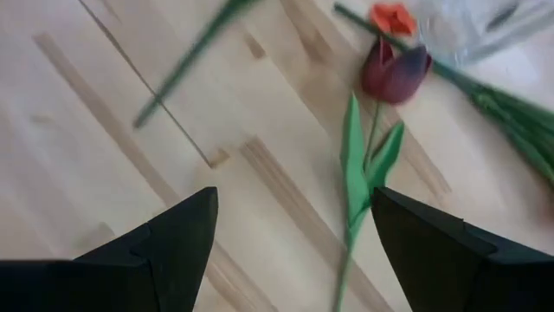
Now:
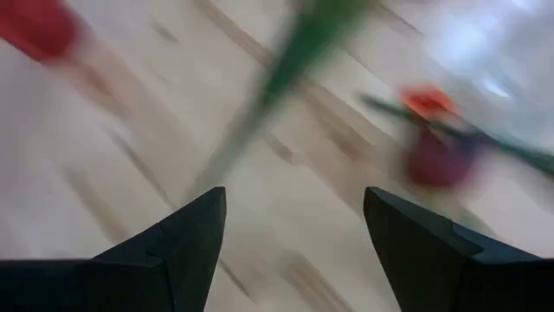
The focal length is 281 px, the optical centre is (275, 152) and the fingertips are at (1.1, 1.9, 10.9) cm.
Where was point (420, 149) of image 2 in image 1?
[376, 61]
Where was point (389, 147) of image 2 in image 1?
[349, 55]
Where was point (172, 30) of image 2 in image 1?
out of view
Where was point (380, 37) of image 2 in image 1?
out of view
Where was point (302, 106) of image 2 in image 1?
[277, 2]
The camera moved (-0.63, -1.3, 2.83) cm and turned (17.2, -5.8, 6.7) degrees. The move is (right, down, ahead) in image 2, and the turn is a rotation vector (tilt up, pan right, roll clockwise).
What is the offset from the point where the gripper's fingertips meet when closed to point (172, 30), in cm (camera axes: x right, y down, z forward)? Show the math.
Same point in image 1: out of view, so can't triangulate
Estimated depth ≈ 23.2 cm
Right of the camera = (x − centre x) × depth ÷ focal length = (172 − 275) × 23.2 ÷ 281 = -8.5 cm
Down from the camera = (y − centre y) × depth ÷ focal length = (30 − 152) × 23.2 ÷ 281 = -10.1 cm
Offset = (right, down, depth) − fingertips = (-8.5, -10.1, 23.2) − (1.1, 1.9, 10.9) = (-9.6, -12.0, 12.3) cm
Between the fingers? no
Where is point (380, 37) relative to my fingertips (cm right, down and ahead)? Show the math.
Same point in image 1: out of view, so can't triangulate
Estimated depth ≈ 22.3 cm
Right of the camera = (x − centre x) × depth ÷ focal length = (380 − 275) × 22.3 ÷ 281 = 8.3 cm
Down from the camera = (y − centre y) × depth ÷ focal length = (37 − 152) × 22.3 ÷ 281 = -9.1 cm
Offset = (right, down, depth) − fingertips = (8.3, -9.1, 22.3) − (1.1, 1.9, 10.9) = (7.2, -11.0, 11.4) cm
Between the fingers? no
